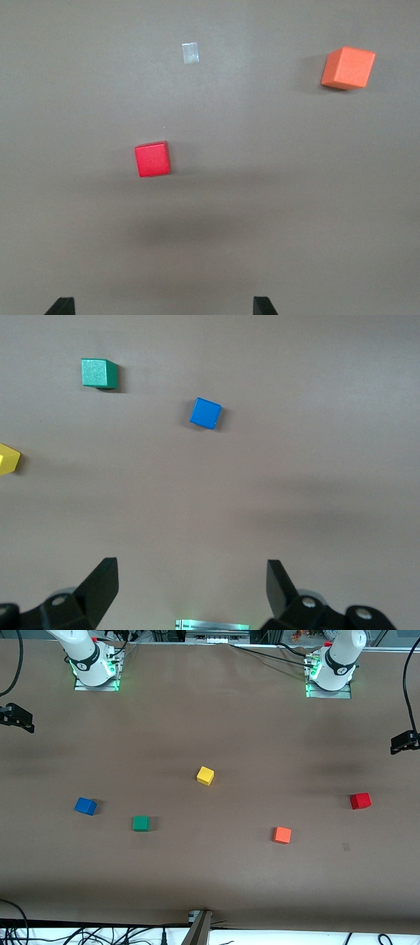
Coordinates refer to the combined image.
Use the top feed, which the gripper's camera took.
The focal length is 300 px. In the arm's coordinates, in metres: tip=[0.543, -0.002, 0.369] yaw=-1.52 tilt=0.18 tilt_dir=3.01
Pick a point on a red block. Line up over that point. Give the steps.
Red block: at (152, 159)
Going straight down, the gripper lands at: (184, 167)
Error right in the image ≈ -0.049 m
Error up in the image ≈ 0.024 m
Image right, in the arm's axes = (cos(yaw), sin(yaw)) = (cos(-1.52), sin(-1.52)) = (0.051, -0.999)
Image up, in the arm's axes = (-sin(yaw), cos(yaw)) = (0.999, 0.051)
Move = error right × image right + error up × image up = -0.049 × (0.051, -0.999) + 0.024 × (0.999, 0.051) = (0.021, 0.050) m
Target = tip + move = (0.543, -0.002) + (0.021, 0.050) = (0.564, 0.048) m
Length of the move = √(0.021² + 0.050²) = 0.054 m
Lined up to begin with (within 0.02 m)? 0.054 ≥ 0.02, so no
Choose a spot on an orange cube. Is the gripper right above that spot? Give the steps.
Orange cube: at (348, 67)
Going straight down, the gripper lands at: (184, 167)
Error right in the image ≈ 0.245 m
Error up in the image ≈ 0.157 m
Image right, in the arm's axes = (cos(yaw), sin(yaw)) = (cos(-1.52), sin(-1.52)) = (0.051, -0.999)
Image up, in the arm's axes = (-sin(yaw), cos(yaw)) = (0.999, 0.051)
Move = error right × image right + error up × image up = 0.245 × (0.051, -0.999) + 0.157 × (0.999, 0.051) = (0.169, -0.237) m
Target = tip + move = (0.543, -0.002) + (0.169, -0.237) = (0.712, -0.239) m
Length of the move = √(0.169² + (-0.237)²) = 0.291 m
Lined up (within 0.02 m)? 0.291 ≥ 0.02, so no
